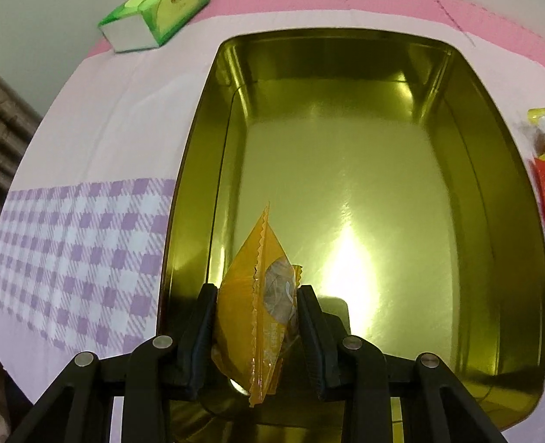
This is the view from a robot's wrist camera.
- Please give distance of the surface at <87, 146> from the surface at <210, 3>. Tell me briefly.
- It's about 275 mm.
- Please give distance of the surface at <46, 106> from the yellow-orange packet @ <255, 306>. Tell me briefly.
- It's about 949 mm.
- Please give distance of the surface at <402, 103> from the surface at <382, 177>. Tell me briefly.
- It's about 72 mm.
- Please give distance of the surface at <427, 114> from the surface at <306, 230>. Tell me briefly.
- It's about 131 mm.
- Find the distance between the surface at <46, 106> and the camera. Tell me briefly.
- The depth is 568 mm.
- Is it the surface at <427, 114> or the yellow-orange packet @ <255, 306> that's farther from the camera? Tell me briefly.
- The surface at <427, 114>.
